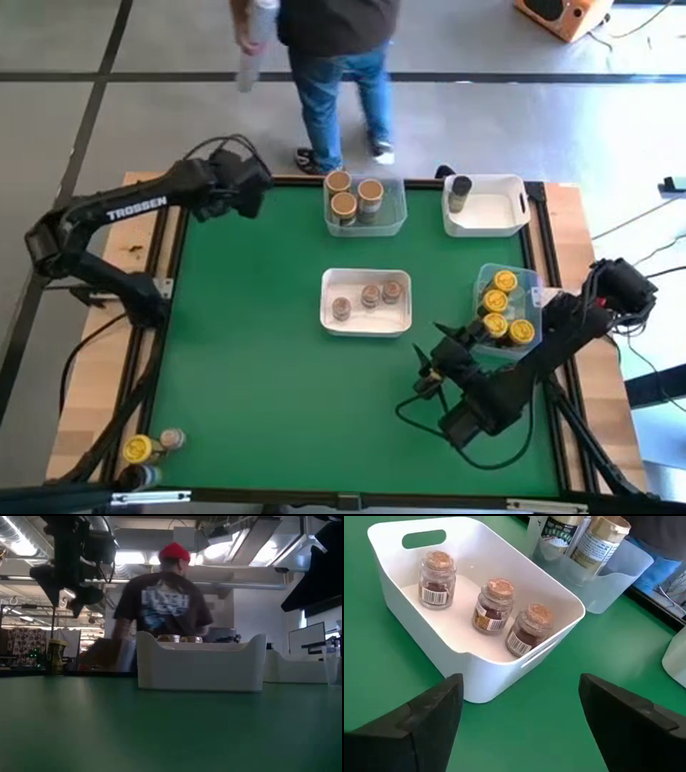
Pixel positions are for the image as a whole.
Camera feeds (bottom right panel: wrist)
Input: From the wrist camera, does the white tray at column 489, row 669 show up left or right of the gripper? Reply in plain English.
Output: It's left for the white tray at column 489, row 669.
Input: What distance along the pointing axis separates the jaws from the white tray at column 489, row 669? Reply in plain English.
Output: 5.7 cm from the fingertips.
